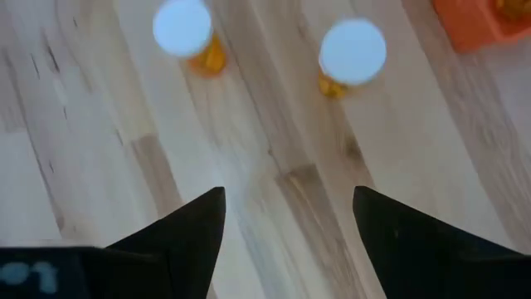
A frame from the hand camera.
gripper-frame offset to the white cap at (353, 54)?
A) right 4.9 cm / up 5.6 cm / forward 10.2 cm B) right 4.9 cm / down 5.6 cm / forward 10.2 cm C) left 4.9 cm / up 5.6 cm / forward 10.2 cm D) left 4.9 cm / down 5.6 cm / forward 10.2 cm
A
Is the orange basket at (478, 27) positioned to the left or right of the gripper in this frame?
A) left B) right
B
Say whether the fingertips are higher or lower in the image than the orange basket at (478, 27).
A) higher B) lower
B
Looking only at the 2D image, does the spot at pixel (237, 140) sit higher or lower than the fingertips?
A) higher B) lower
A
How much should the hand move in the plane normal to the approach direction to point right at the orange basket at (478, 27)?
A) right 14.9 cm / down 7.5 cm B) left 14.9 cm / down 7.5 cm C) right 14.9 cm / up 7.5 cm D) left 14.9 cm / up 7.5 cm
C
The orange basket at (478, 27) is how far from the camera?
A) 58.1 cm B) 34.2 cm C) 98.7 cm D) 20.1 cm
D
